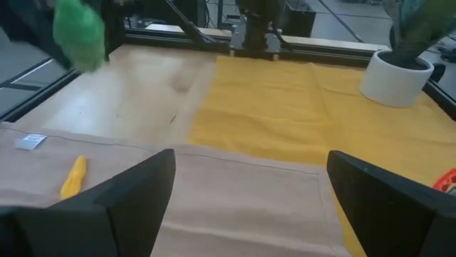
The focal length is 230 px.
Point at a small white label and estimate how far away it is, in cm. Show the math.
Pixel: (28, 141)
Edges: (16, 141), (41, 143)
Span in pixels = sqrt((41 - 16)^2 + (143 - 141)^2) = 25 px
Physical span: about 3.1 cm
Depth = focal length * physical span / span in pixels = 230 * 3.1 / 25 = 28.5 cm
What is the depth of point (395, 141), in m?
0.350
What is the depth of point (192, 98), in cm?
42.0
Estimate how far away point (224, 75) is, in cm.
49.2
